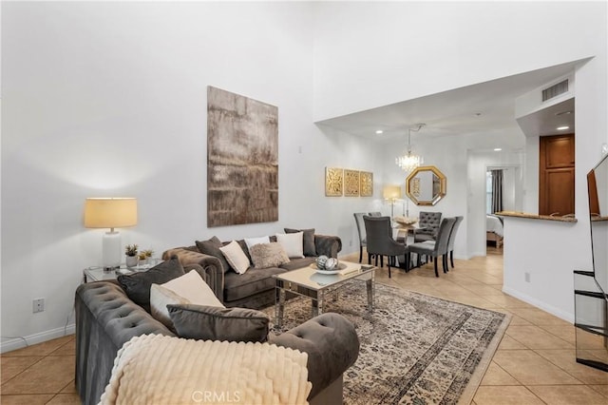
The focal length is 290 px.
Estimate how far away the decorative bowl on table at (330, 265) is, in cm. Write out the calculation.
Edge pixels: (315, 260), (346, 267)
Actual size ≈ 33.6 cm
Size in pixels = sqrt((346 - 315)^2 + (267 - 260)^2) = 32 px
Distance from the camera = focal length * actual size / size in pixels = 290 * 33.6 / 32 = 304.5 cm
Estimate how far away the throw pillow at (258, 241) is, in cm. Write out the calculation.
Edge pixels: (245, 244), (269, 236)
Actual size ≈ 34.3 cm
Size in pixels = sqrt((269 - 245)^2 + (244 - 236)^2) = 25 px
Distance from the camera = focal length * actual size / size in pixels = 290 * 34.3 / 25 = 397.9 cm
